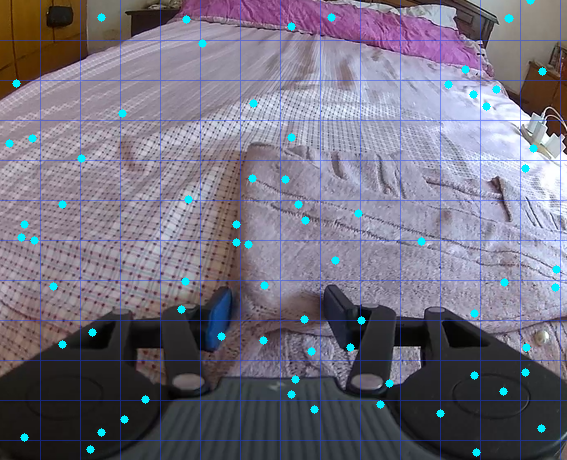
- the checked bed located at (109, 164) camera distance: 9.8 inches
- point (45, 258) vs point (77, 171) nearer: point (45, 258)
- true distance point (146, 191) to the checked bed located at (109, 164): 2.6 inches
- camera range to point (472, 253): 8.7 inches
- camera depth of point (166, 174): 9.7 inches
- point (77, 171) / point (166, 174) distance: 3.6 inches
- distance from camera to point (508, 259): 8.5 inches
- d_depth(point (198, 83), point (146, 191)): 9.1 inches
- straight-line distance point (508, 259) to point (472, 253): 1.6 inches
